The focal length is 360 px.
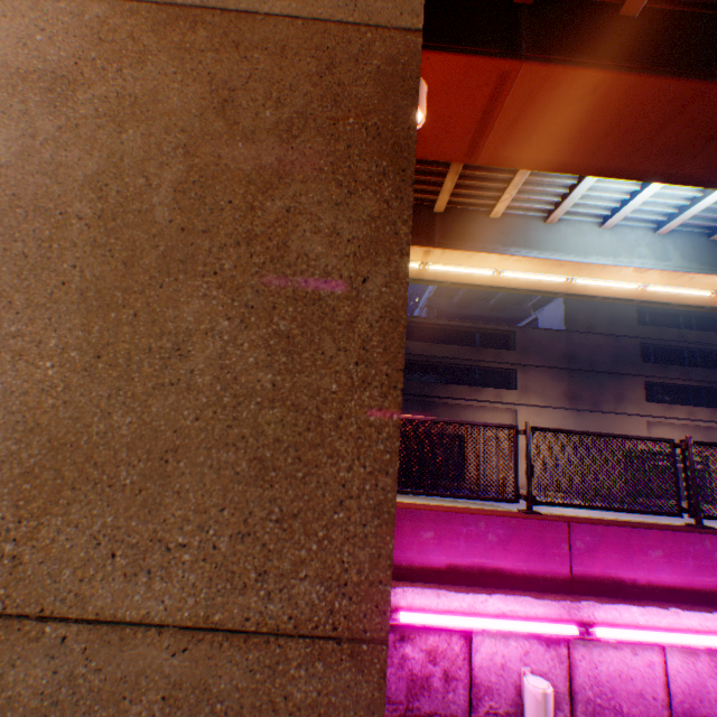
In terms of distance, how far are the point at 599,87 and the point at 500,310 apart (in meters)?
50.7

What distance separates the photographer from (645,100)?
5.99 m

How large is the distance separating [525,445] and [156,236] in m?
5.66

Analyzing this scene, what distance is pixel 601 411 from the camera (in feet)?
86.1

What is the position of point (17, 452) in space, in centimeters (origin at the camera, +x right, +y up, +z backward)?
(-68, -19, -71)

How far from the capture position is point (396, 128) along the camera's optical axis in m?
0.93

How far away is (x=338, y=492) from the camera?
2.35ft

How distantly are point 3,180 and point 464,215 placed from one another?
11.8m

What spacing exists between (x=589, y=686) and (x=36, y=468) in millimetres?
6181

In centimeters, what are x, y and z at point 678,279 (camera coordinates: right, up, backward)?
(1022, 252, -1145)

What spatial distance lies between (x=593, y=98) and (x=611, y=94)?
10.2 inches

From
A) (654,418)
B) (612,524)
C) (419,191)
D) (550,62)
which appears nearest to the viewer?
(612,524)

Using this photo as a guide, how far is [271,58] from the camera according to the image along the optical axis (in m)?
0.96

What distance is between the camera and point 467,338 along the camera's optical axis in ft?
92.7

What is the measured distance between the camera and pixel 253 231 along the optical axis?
2.77ft

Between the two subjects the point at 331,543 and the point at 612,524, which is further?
the point at 612,524

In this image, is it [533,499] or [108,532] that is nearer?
[108,532]

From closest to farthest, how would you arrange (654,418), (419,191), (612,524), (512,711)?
(512,711) → (612,524) → (419,191) → (654,418)

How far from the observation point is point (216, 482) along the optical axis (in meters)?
0.71

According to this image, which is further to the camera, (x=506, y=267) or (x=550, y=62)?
(x=506, y=267)

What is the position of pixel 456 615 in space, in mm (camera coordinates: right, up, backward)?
(1166, -3059, -4266)

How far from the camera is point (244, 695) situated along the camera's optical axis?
0.63m

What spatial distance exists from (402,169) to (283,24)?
56 centimetres
